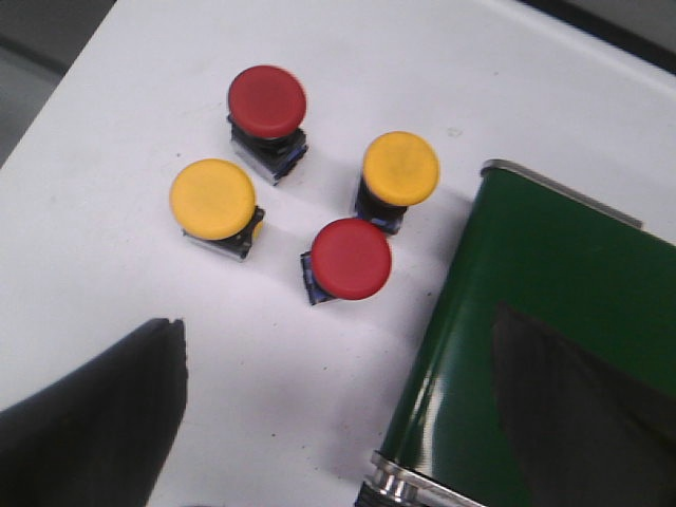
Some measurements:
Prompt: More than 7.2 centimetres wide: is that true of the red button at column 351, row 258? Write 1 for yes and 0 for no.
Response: 0

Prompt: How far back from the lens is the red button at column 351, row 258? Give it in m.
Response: Roughly 0.237 metres from the viewpoint.

